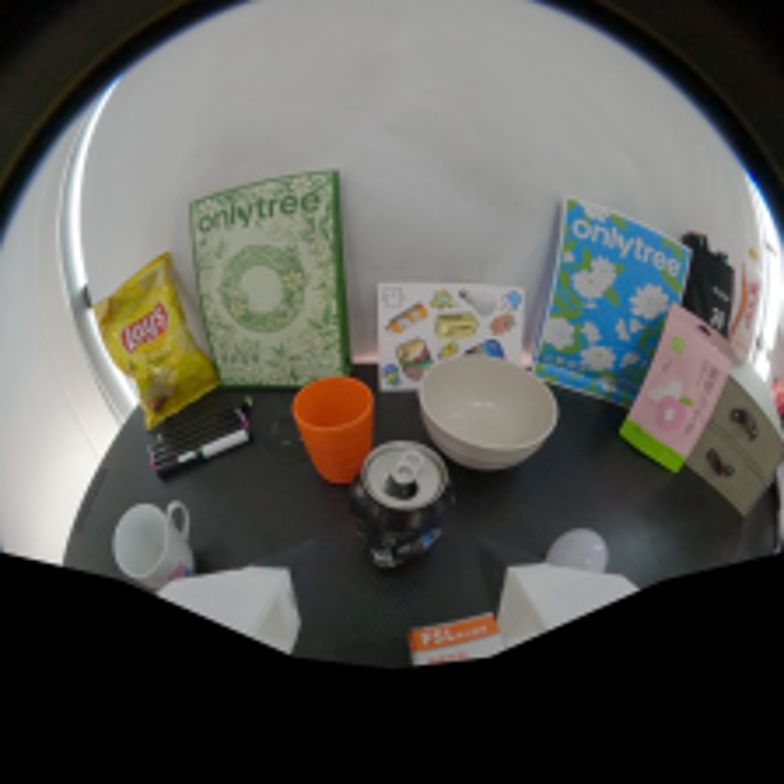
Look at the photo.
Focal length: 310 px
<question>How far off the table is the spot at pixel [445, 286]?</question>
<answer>~13.6 cm</answer>
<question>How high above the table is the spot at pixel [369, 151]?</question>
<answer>~31.3 cm</answer>
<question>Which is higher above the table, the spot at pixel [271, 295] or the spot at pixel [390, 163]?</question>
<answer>The spot at pixel [390, 163]</answer>
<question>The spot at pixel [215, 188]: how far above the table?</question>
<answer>~30.1 cm</answer>
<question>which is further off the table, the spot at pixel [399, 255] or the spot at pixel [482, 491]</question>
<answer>The spot at pixel [399, 255]</answer>
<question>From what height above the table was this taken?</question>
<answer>~26.7 cm</answer>
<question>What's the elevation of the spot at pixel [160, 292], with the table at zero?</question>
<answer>~17.5 cm</answer>
